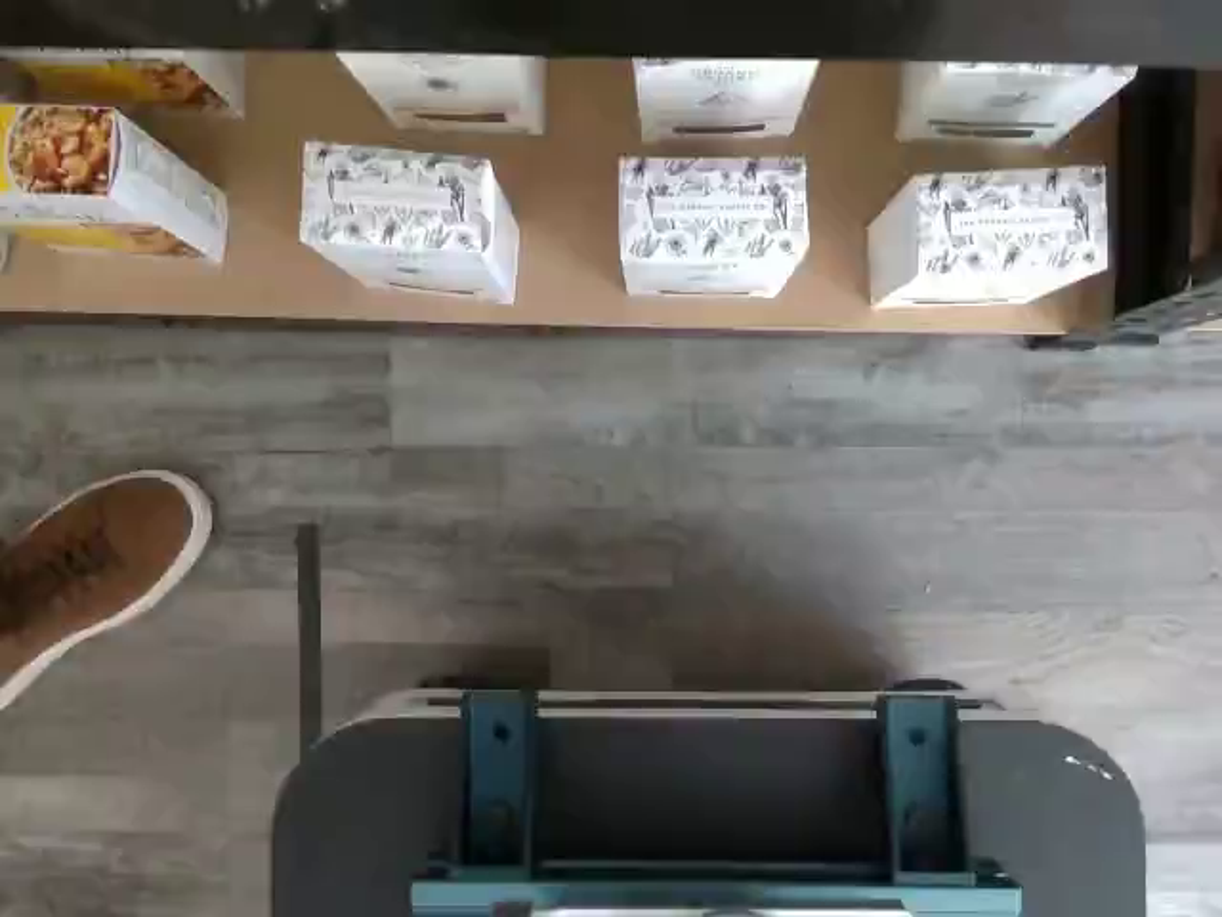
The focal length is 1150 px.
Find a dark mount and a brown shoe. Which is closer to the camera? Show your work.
Dark mount: pixel (705, 803), depth: about 67.8 cm
Brown shoe: pixel (86, 574), depth: about 96.9 cm
Depths: 67.8 < 96.9
Answer: dark mount
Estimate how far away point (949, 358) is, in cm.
100.1
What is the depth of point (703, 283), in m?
0.85
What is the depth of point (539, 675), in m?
1.01
